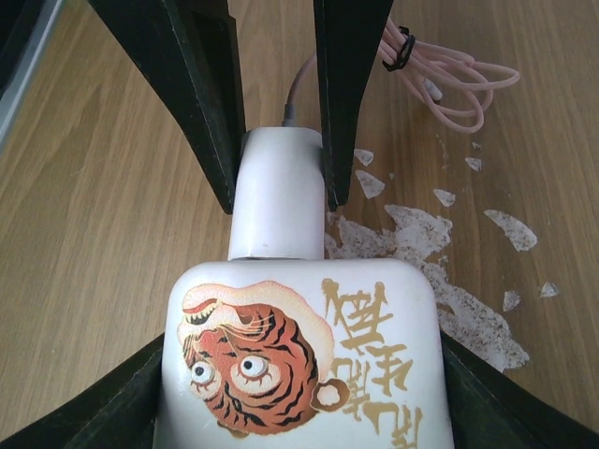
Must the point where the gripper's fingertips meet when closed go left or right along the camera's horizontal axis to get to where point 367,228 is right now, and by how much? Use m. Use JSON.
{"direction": "right", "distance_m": 0.032}

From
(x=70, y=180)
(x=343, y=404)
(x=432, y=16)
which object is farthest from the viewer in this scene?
(x=432, y=16)

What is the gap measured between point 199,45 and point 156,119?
0.13m

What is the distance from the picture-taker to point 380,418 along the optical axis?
0.05m

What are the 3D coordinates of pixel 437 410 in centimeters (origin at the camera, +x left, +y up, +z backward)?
(-2.5, -3.4, -6.8)

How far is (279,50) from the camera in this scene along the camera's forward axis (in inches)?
8.78

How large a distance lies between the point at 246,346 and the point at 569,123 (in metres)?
0.22

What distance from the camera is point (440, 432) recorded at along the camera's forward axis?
2.60 inches

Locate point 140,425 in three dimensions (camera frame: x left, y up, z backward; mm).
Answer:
(32, -39, -71)

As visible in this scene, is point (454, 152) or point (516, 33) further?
point (516, 33)

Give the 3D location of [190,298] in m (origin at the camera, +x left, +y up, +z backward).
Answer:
(0.023, -0.015, -0.076)

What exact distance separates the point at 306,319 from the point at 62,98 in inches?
8.58

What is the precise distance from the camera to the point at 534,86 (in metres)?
0.21

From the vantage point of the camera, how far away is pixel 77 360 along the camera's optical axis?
157 millimetres

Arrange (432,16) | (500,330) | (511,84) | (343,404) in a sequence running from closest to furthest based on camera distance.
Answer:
(343,404) → (500,330) → (511,84) → (432,16)

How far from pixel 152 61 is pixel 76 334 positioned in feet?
0.44

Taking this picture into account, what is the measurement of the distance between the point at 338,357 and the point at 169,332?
35 millimetres

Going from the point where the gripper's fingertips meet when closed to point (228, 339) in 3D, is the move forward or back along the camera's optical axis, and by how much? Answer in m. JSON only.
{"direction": "back", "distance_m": 0.024}

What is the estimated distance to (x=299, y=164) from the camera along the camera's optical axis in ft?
0.35

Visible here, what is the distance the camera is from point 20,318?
164 mm

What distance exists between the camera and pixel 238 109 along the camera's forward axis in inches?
4.89

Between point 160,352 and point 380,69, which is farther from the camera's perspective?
point 380,69

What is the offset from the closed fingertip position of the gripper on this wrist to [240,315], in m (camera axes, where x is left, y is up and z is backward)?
(0.013, 0.015, 0.023)

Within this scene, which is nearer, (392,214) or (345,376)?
(345,376)

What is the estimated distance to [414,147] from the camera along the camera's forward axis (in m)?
0.20

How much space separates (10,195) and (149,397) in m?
0.17

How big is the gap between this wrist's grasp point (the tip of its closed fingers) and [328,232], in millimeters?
89
